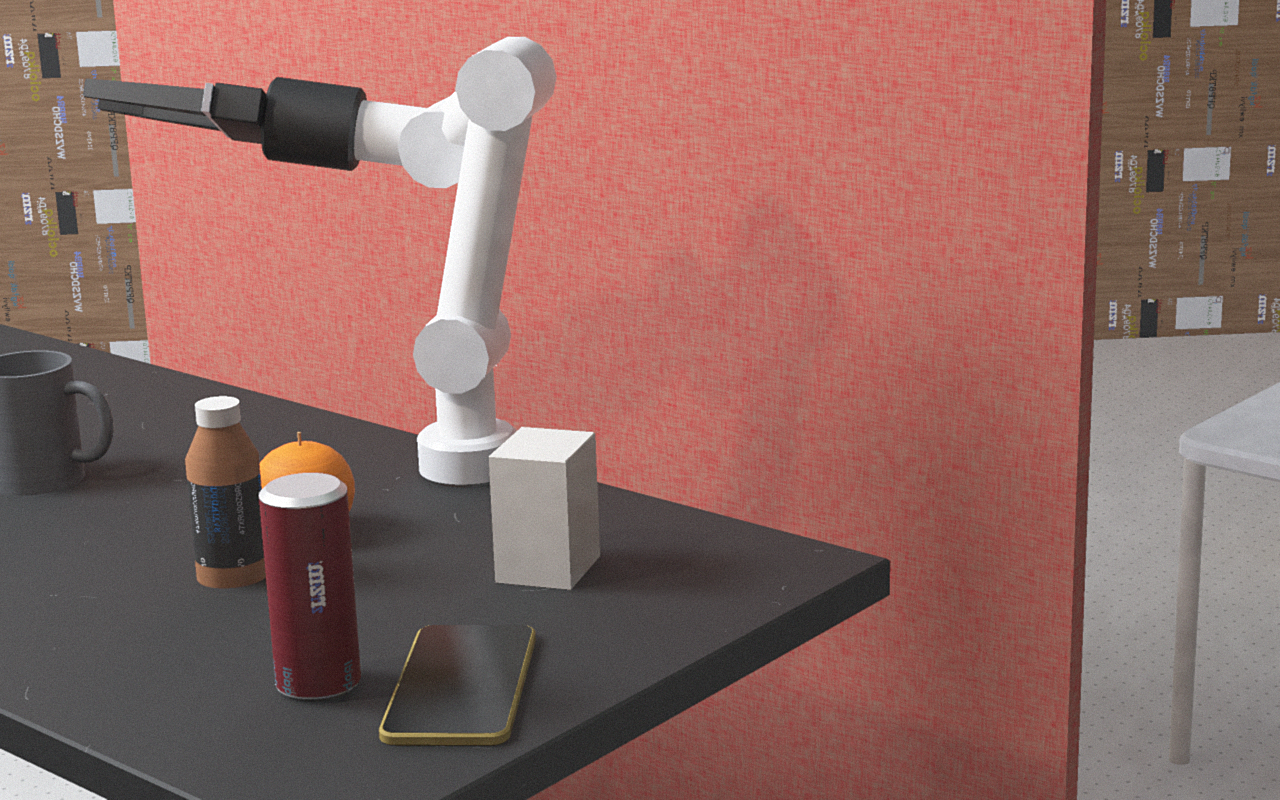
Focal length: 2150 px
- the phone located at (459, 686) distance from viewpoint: 1.3 meters
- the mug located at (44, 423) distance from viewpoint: 1.7 meters
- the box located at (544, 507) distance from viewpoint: 1.5 meters
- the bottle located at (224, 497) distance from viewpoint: 1.5 meters
